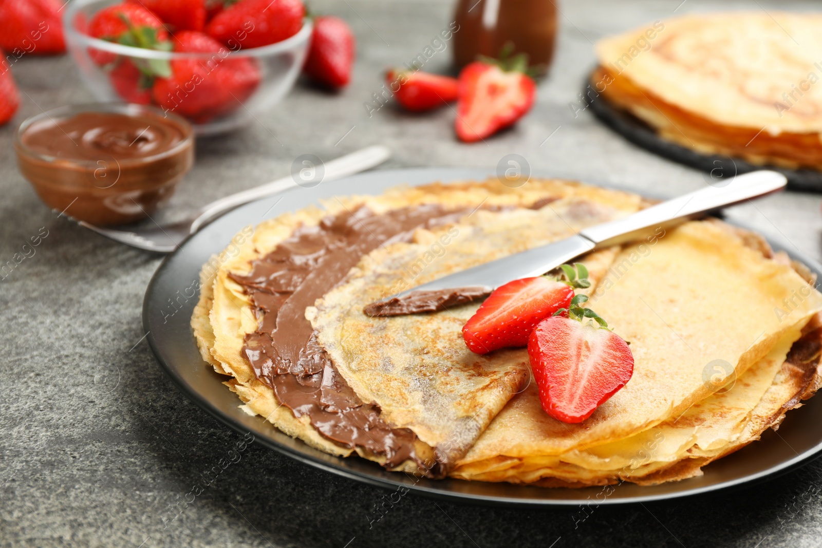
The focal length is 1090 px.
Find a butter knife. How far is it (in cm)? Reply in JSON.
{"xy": [599, 235], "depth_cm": 44.0}
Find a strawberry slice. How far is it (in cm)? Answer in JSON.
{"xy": [520, 309], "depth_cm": 36.9}
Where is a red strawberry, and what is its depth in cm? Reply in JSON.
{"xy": [577, 362], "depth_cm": 34.5}
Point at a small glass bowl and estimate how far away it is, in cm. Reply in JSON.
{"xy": [106, 172], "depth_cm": 46.5}
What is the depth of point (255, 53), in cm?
55.7
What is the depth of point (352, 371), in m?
0.372
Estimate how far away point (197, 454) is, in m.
0.368
